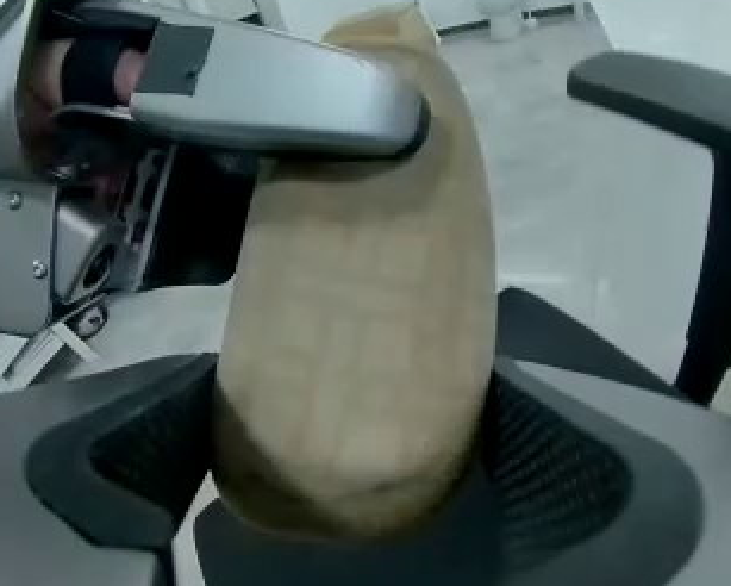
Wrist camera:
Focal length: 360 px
- Please tell me the depth of pixel (527, 53) as seen from the camera. (in metres)
- approx. 2.18 metres
- Work out how far pixel (458, 5) is from the camera's viewpoint. (in metres)
- approx. 2.91 metres
- What is the direct line distance between pixel (605, 141) and pixel (667, 196) (metres)?
- approx. 0.43 metres
- If you measured straight from pixel (458, 5) to pixel (501, 46) with a ruler, what would you get (metres)?
- approx. 1.04 metres
- Range to pixel (129, 318) (metres)?
- approx. 1.55 metres
